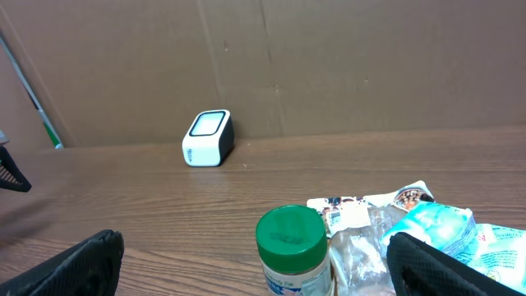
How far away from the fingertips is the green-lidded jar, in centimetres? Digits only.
15.1
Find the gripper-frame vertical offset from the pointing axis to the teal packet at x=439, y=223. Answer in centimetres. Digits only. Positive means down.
9.0
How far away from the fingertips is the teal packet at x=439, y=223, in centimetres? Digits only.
21.8
